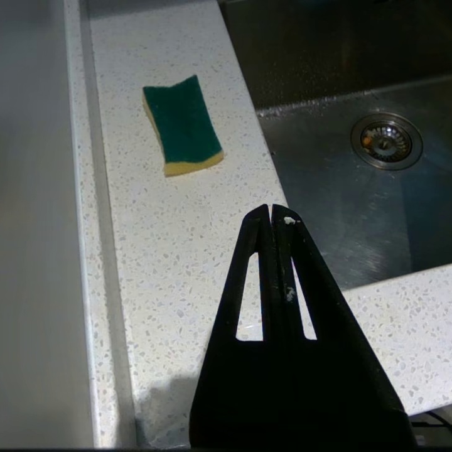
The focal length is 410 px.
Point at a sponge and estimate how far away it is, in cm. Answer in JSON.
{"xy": [172, 102], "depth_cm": 39.1}
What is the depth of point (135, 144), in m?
0.399
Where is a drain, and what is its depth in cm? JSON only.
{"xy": [387, 140], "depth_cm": 68.2}
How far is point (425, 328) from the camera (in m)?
0.315
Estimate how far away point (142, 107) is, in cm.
42.1
